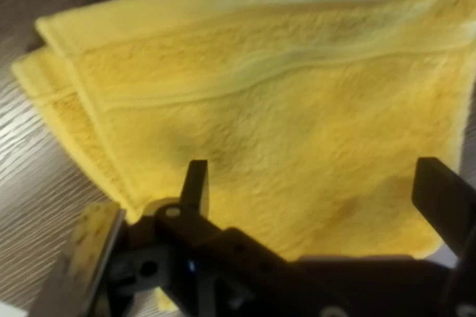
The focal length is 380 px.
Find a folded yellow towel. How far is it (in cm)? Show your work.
Pixel: (281, 94)
Endpoints: (31, 101), (471, 101)
Size in the image = 471 − 31 = 440 px
Actual size ≈ 17.9 cm
Distance from the camera = focal length × actual size ÷ size in the image = 380 × 17.9 ÷ 440 = 15.5 cm
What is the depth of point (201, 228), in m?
0.107
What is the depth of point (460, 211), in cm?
12.3
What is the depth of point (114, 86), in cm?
14.9
